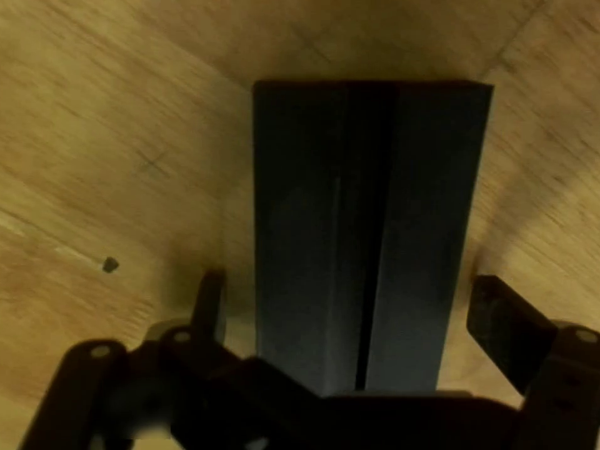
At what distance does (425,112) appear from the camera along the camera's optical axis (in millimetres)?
126

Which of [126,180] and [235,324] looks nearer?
[126,180]

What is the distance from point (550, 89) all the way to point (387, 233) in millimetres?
64

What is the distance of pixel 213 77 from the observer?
0.13 metres

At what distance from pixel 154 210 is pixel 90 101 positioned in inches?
1.51

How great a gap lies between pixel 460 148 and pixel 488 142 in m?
0.02

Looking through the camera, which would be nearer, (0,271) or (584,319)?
(0,271)

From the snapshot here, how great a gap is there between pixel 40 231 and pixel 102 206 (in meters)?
0.02

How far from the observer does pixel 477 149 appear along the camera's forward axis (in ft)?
0.44

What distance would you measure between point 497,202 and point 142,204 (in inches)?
4.55

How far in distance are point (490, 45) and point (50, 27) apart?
124 mm

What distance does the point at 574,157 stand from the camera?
0.15 m

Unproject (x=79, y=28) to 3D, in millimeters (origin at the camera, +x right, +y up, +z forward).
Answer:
(-62, 55, 124)

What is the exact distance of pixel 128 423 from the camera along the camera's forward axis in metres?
0.11

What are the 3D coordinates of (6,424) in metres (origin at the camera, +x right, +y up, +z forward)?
(-0.121, -0.083, 0.180)

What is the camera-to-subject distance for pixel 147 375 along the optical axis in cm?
10.7

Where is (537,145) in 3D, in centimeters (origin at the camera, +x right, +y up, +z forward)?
(7.3, 2.4, 14.8)

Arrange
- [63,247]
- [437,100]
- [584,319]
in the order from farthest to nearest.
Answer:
1. [584,319]
2. [63,247]
3. [437,100]

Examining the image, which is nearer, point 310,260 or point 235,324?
point 310,260

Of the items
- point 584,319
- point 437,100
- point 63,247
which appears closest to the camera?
point 437,100

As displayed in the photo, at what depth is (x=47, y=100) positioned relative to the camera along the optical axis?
131mm

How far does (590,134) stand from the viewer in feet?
0.49

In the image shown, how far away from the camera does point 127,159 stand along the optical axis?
14.0 cm
